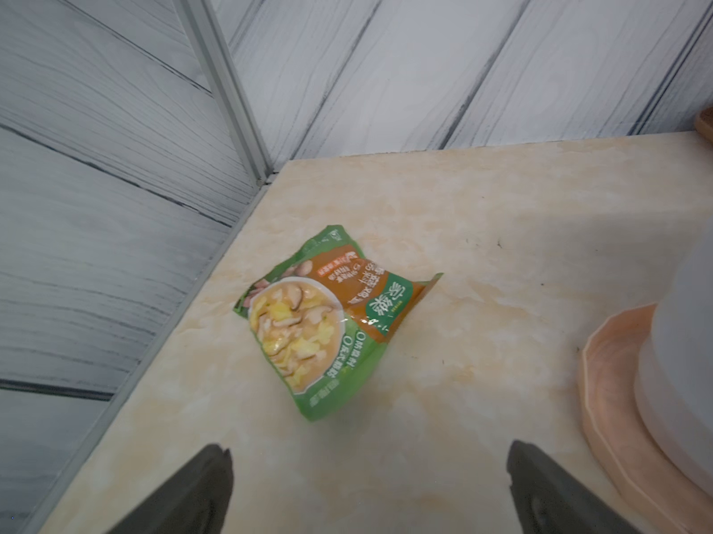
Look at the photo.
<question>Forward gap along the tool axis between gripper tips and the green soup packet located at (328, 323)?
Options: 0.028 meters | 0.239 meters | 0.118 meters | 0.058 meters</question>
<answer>0.118 meters</answer>
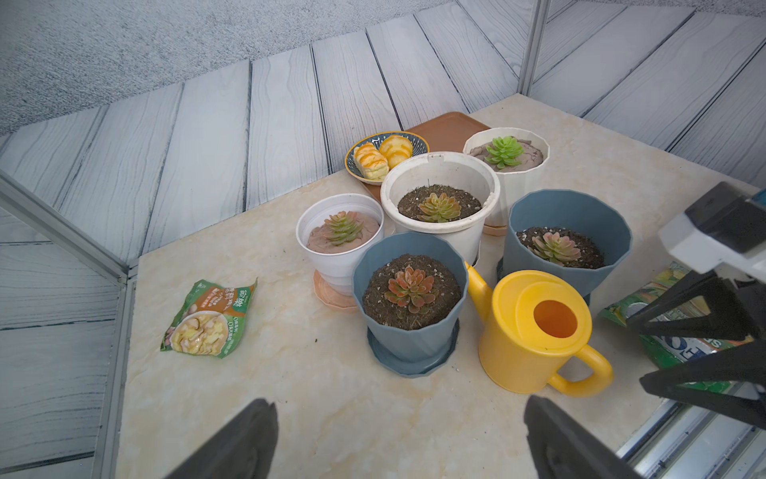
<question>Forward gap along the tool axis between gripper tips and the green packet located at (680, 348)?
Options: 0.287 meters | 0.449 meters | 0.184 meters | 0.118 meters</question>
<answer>0.184 meters</answer>
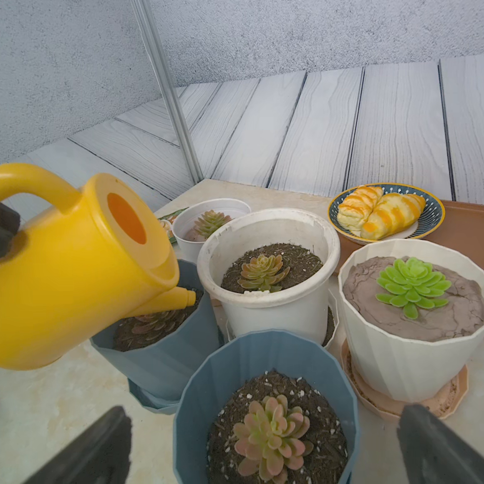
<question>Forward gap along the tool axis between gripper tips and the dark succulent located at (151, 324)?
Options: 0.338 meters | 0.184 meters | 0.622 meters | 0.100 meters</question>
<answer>0.184 meters</answer>
